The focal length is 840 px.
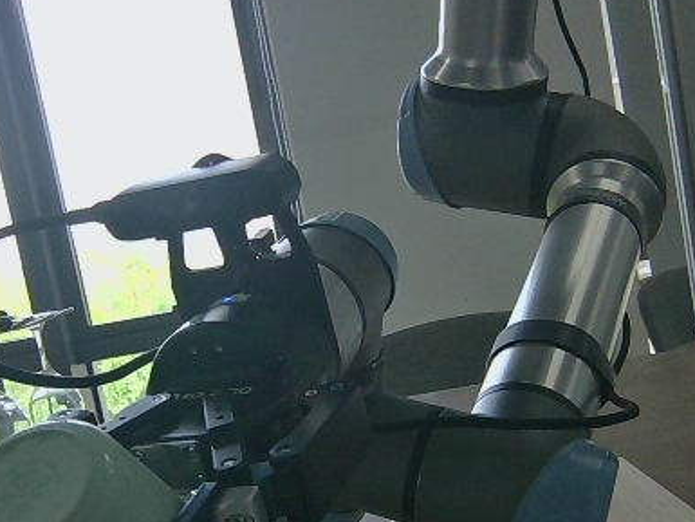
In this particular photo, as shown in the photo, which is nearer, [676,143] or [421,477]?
[421,477]

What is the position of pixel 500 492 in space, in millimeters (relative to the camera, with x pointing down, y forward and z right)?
(104, 373, 69)

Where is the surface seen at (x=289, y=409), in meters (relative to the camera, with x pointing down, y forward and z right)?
(0.054, 0.306, -0.021)

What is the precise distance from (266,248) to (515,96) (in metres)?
0.328

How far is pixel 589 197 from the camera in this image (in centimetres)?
57.5

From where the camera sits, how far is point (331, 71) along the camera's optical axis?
243.9cm

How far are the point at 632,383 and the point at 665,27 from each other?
1.762 feet

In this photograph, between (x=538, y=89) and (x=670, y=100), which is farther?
(x=670, y=100)

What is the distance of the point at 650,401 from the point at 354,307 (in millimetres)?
758

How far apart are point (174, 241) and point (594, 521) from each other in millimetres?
219

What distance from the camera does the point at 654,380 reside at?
115.8cm

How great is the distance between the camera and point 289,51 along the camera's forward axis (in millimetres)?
2440

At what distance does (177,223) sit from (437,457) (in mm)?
160

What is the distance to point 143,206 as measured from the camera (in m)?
0.349

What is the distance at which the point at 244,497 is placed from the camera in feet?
0.834

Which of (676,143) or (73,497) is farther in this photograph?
(676,143)

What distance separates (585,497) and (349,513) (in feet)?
0.428

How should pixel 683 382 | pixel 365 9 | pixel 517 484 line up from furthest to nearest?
pixel 365 9, pixel 683 382, pixel 517 484

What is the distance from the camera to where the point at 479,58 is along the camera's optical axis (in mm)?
629

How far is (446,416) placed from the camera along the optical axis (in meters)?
0.395

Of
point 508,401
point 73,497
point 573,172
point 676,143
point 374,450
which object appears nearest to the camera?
point 73,497

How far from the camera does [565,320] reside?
0.476 metres

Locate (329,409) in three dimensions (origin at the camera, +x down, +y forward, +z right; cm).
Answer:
(5.2, 29.0, -0.6)
